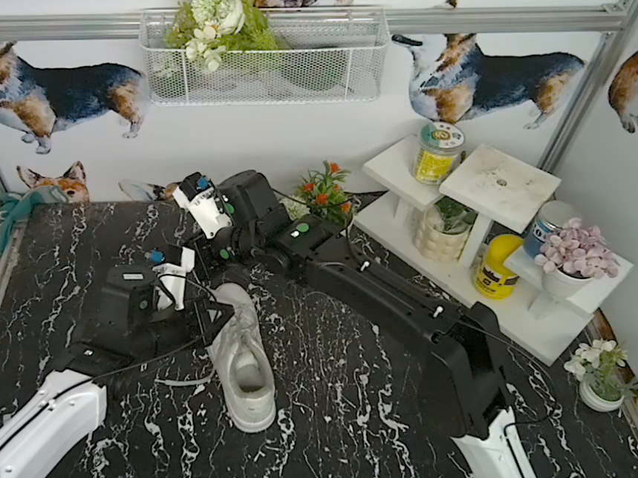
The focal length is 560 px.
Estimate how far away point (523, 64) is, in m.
1.039
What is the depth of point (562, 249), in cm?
81.8
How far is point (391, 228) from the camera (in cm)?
117.7
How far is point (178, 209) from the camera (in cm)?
122.6
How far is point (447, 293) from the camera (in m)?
1.078
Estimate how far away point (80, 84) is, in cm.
104.2
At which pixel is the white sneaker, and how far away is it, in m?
(241, 349), 0.899 m
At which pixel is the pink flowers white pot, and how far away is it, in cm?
(578, 253), 80.4 cm
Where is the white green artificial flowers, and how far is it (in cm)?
(222, 16), 79.2 cm
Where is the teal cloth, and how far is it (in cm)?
(14, 206), 120.7 cm
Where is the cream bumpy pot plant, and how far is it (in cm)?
(440, 236), 106.9 cm
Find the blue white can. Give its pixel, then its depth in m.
(551, 217), 0.872 m
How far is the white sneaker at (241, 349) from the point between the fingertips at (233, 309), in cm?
10.8
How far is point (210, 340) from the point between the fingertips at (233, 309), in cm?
10.7
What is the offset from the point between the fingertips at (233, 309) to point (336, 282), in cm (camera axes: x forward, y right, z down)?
-18.1, 12.4, -5.2
